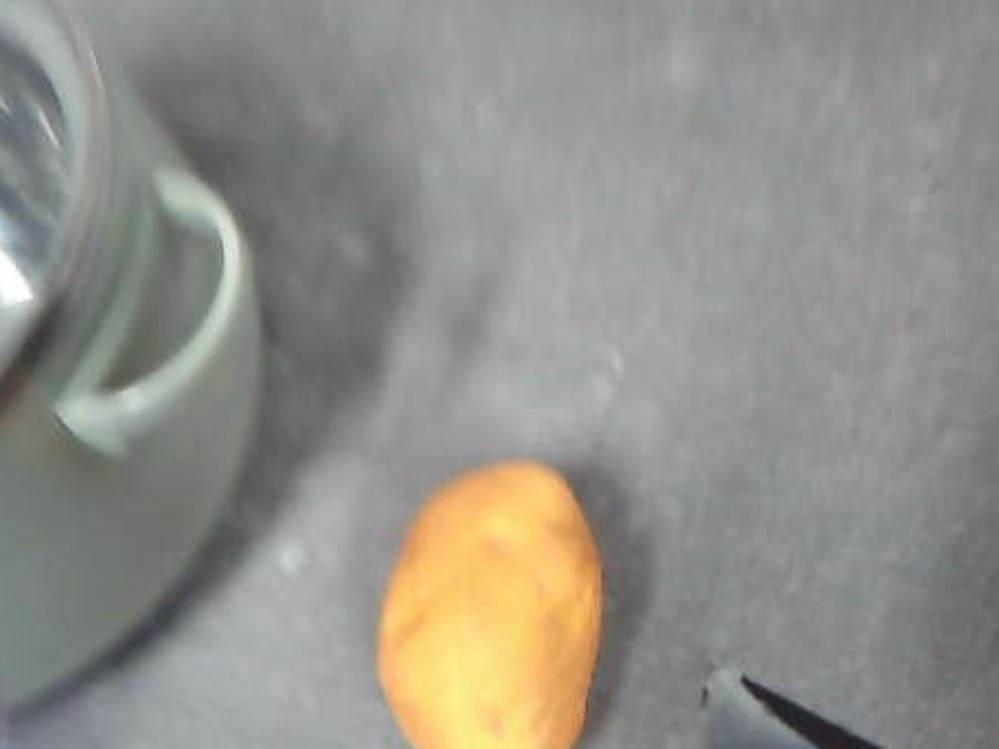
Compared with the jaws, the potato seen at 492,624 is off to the right.
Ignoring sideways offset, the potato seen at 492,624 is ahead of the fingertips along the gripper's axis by twelve centimetres.
